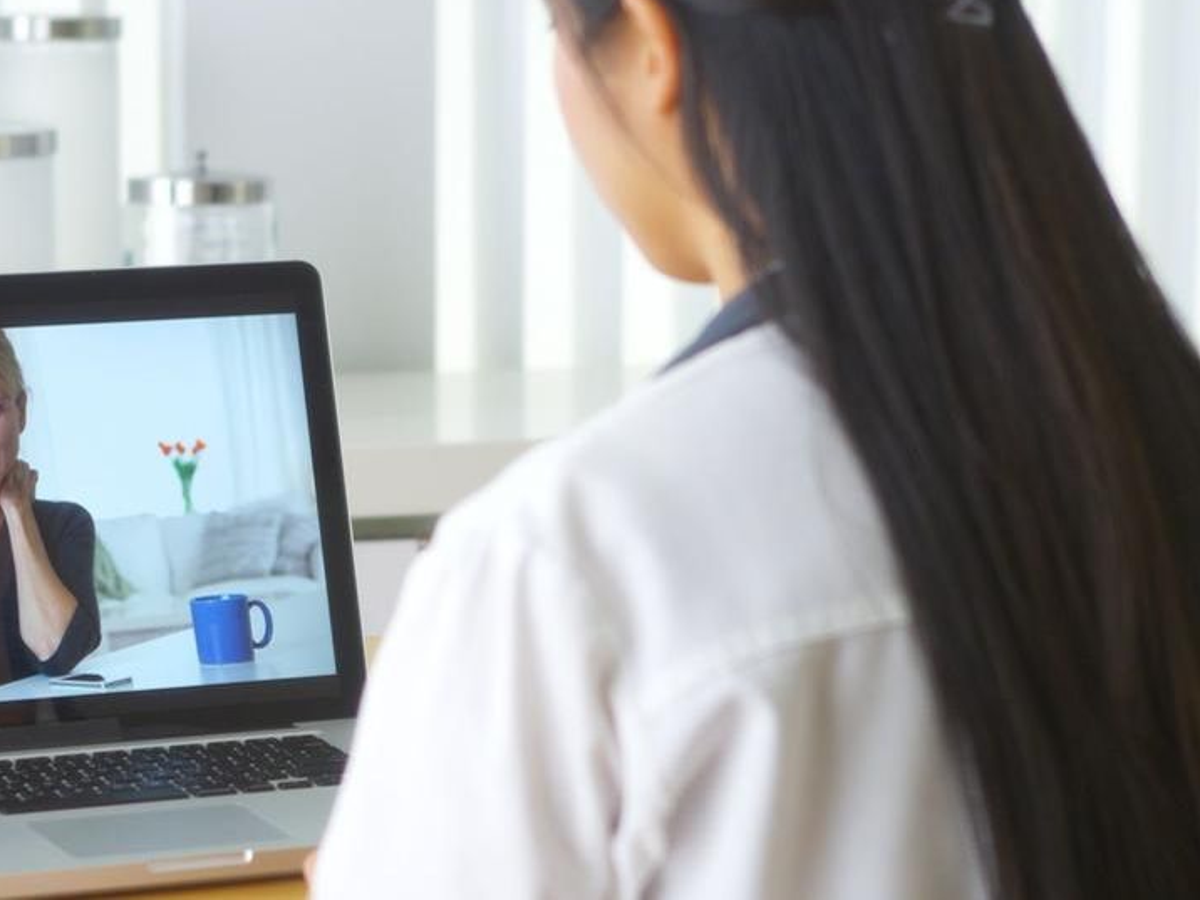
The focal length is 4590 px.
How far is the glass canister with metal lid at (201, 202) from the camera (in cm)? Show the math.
Endpoints: (126, 208), (273, 208)
Physical size ≈ 10.9 cm
Size in pixels = 273 − 126 = 147 px
Distance from the camera = focal length × physical size / size in pixels = 4590 × 10.9 / 147 = 340.3 cm
